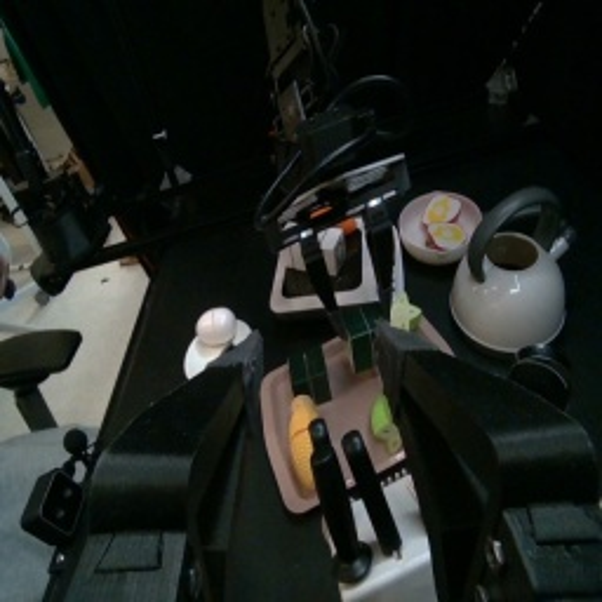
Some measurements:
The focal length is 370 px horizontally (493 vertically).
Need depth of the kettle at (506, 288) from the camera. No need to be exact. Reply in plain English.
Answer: The kettle at (506, 288) sits about 38 centimetres away.
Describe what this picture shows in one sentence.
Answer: A robot's gripper looks over a black table with toy-like food on a pink tray, a bowl, a pale kettle and other kitchen items, while another robot arm reaches in from the far side.
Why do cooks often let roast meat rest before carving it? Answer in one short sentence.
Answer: Resting helps the meat keep more of its juices when it is cut.
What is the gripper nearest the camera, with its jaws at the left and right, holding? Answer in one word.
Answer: Nothing
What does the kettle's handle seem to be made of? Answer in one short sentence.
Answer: It seems to be made of black plastic.
